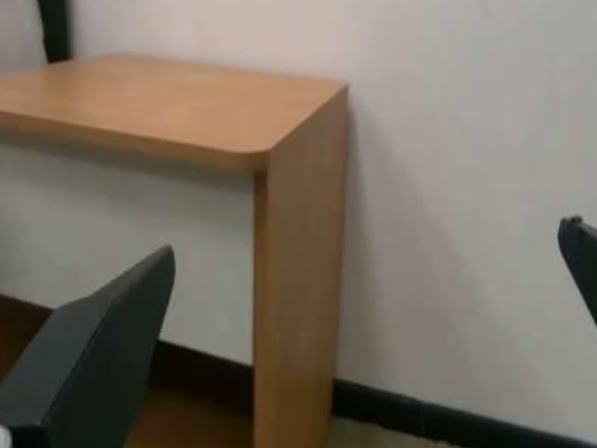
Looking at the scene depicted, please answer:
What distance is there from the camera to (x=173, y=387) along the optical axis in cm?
78.0

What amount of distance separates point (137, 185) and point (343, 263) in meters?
0.41

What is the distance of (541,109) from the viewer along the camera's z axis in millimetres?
634

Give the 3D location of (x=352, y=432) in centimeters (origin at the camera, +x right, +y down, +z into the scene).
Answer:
(9.6, 27.2, 83.3)

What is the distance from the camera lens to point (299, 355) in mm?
596

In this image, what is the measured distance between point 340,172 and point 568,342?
15.88 inches

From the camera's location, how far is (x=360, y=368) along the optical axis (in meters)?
0.84

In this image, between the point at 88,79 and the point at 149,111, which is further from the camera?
the point at 88,79

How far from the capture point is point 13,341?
0.66m

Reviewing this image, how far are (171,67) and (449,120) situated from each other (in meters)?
0.42

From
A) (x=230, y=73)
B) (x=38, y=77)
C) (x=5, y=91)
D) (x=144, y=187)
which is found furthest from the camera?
(x=230, y=73)

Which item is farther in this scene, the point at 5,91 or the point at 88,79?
the point at 88,79

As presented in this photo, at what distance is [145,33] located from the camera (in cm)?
79.0

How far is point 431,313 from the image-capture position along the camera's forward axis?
0.77 meters

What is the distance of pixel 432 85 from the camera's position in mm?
672

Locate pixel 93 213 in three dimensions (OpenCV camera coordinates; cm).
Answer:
(-19.9, -0.9, 47.9)

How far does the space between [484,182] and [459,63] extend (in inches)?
5.36

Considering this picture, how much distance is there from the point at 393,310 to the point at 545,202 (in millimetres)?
269

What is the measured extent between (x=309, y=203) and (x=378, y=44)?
9.49 inches

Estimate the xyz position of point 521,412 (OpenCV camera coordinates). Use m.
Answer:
(0.368, 0.232, 0.765)

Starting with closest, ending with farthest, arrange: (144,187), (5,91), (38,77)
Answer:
(144,187) < (5,91) < (38,77)

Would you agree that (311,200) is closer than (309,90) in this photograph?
Yes

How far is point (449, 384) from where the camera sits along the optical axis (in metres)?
0.79
